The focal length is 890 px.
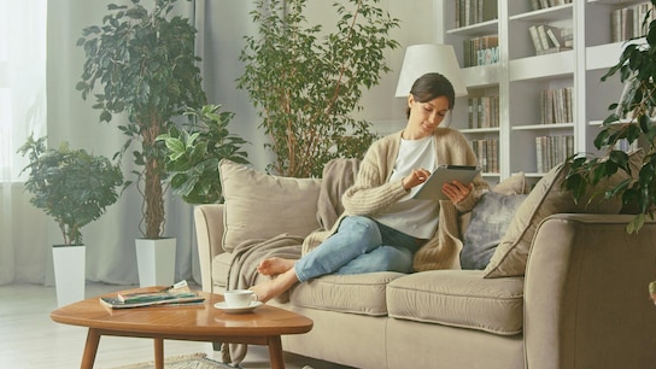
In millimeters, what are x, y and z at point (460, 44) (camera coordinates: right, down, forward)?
(832, -885, 5629)

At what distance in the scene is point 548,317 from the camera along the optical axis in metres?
2.38

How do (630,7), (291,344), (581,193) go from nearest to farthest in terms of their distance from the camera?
(581,193)
(291,344)
(630,7)

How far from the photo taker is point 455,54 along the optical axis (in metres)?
5.33

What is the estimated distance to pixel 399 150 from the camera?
11.3 ft

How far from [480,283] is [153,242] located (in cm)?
287

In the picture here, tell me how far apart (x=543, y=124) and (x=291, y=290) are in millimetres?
2360

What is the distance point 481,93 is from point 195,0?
2.02 m

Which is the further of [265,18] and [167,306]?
[265,18]

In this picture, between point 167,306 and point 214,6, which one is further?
point 214,6

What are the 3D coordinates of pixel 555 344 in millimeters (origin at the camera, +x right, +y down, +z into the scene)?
(605, 426, 2368)

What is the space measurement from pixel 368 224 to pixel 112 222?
320 centimetres

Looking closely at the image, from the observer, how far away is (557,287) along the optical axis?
2.38m

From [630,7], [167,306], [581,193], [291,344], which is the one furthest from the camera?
[630,7]

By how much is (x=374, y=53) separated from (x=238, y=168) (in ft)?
6.09

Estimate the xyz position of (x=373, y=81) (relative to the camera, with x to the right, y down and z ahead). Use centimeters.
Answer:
(29, -66, 569)

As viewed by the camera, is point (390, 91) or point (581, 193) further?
point (390, 91)

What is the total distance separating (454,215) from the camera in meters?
3.23

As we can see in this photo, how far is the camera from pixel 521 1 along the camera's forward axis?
5.19 metres

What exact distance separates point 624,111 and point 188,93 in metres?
4.64

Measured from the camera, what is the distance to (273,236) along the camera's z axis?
12.1 feet

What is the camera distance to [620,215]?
2.56 m

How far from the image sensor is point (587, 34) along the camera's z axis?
460 centimetres
